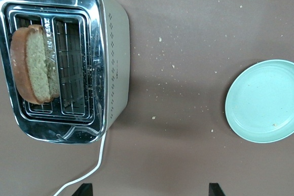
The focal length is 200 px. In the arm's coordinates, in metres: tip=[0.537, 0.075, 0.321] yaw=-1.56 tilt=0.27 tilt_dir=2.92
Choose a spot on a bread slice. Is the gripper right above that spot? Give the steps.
Bread slice: pixel (34, 64)
Where the gripper would land: (167, 91)
Offset right in the picture ≈ -0.161 m
Offset up in the picture ≈ 0.090 m
Picture right, in the arm's axes = (cos(yaw), sin(yaw)) = (cos(-1.56), sin(-1.56)) = (0.011, -1.000)
Picture up, in the arm's axes = (-sin(yaw), cos(yaw)) = (1.000, 0.011)
Move = offset right × picture right + offset up × picture up = -0.161 × (0.011, -1.000) + 0.090 × (1.000, 0.011) = (0.088, 0.162) m
Goal = tip + move = (0.537, 0.075) + (0.088, 0.162) = (0.625, 0.237) m
Length of the move = √(0.088² + 0.162²) = 0.184 m
Lined up (within 0.02 m)? 0.184 ≥ 0.02, so no
